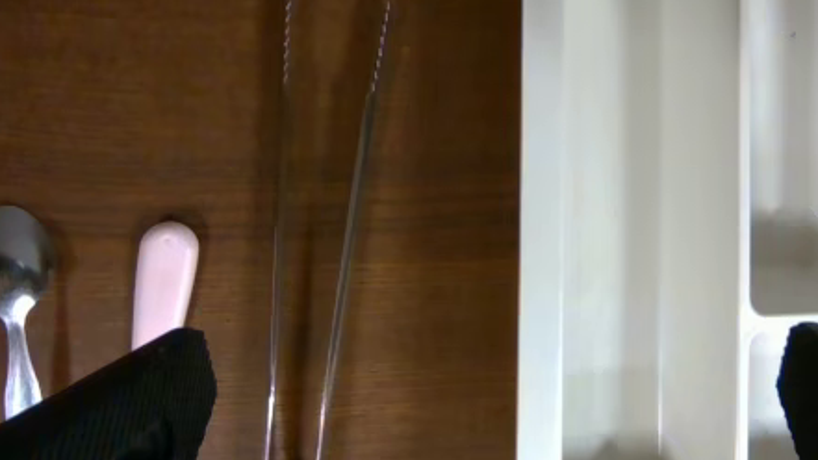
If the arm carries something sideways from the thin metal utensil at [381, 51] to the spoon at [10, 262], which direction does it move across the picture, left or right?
Left.
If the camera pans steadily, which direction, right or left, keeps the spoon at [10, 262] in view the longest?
Left.
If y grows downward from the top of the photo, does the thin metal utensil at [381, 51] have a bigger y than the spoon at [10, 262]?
No.
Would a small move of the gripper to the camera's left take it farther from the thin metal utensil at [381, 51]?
No.
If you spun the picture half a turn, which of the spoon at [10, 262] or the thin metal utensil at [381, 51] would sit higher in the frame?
The spoon.
